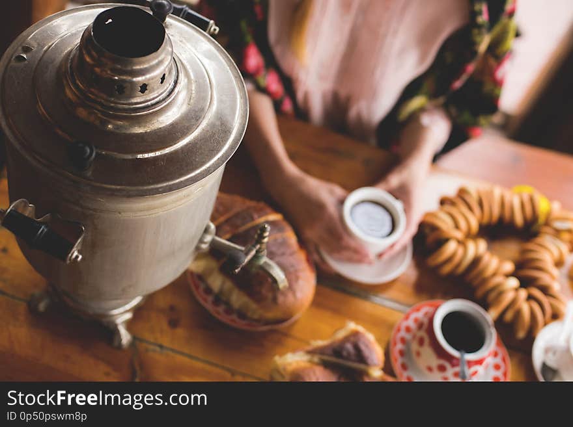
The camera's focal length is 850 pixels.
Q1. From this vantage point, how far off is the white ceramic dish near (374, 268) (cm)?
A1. 110.6 cm.

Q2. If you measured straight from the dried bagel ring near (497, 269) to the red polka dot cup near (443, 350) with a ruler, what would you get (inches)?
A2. 6.8 in.

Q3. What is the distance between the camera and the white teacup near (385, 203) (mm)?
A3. 1082 mm.

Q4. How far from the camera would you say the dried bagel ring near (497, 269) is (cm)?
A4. 110.2 cm.

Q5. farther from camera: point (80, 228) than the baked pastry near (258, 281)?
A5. No.

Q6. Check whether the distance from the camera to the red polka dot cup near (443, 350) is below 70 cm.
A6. No.

